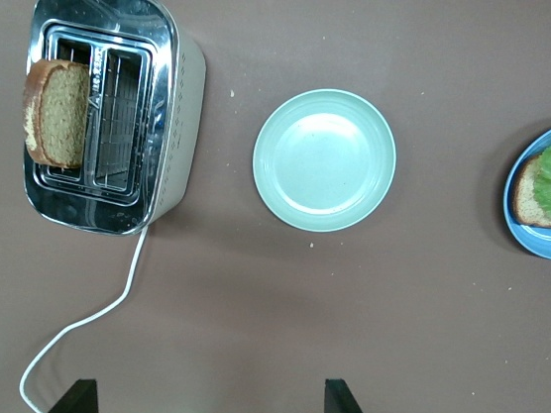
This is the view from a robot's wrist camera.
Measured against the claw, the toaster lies left.
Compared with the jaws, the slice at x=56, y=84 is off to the left.
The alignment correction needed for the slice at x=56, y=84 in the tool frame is 16.2cm left and 19.4cm up.
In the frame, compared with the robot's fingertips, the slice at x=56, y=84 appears higher.
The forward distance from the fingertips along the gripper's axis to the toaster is 23.1cm.
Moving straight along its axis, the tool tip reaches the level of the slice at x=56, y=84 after 21.7cm.
